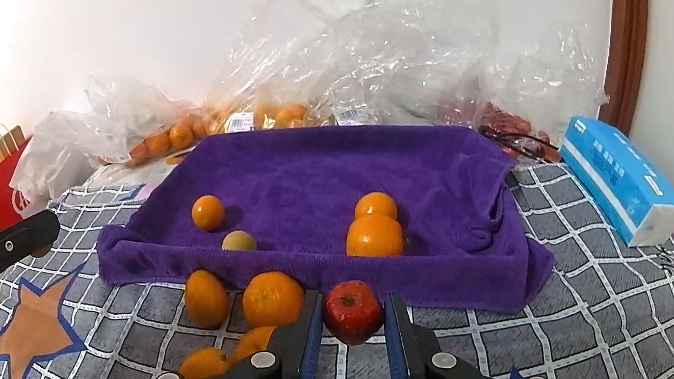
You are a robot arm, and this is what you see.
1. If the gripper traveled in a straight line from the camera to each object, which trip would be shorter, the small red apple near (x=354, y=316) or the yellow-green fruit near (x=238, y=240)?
The small red apple.
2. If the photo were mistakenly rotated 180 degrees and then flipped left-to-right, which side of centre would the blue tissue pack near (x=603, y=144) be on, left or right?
Right.
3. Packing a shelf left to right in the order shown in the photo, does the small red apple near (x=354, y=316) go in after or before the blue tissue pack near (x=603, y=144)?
Before.
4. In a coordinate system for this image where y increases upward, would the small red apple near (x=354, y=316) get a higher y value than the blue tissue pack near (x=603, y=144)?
No.
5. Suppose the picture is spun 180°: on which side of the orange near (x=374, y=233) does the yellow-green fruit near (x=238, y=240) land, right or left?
Right.
